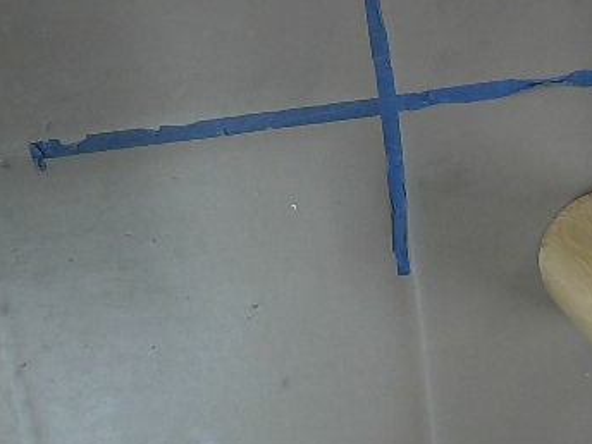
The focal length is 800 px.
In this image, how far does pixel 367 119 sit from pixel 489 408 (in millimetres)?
194

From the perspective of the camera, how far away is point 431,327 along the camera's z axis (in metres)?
0.47

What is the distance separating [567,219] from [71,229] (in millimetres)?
287

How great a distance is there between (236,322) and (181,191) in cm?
8.5

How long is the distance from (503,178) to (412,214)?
0.06m

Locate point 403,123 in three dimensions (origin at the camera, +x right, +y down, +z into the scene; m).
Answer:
(0.061, -0.057, 0.452)

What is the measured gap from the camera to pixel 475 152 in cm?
45.2

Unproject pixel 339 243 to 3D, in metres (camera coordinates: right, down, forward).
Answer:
(0.026, 0.013, 0.469)

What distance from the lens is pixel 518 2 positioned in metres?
0.43

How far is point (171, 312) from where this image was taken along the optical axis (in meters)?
0.49

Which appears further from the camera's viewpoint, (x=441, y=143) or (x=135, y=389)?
(x=135, y=389)

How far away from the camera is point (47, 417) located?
0.51 meters

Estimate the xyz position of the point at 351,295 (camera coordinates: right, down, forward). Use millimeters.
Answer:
(34, 44, 475)

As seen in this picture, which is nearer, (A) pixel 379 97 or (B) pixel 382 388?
(A) pixel 379 97

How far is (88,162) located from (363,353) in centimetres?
19.7

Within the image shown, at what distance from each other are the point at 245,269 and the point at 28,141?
14.3 cm

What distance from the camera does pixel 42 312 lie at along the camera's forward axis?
0.49 m

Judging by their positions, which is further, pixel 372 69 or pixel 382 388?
pixel 382 388

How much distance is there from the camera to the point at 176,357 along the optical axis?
492 millimetres

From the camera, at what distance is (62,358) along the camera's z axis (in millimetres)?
498

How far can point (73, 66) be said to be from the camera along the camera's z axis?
0.46 meters
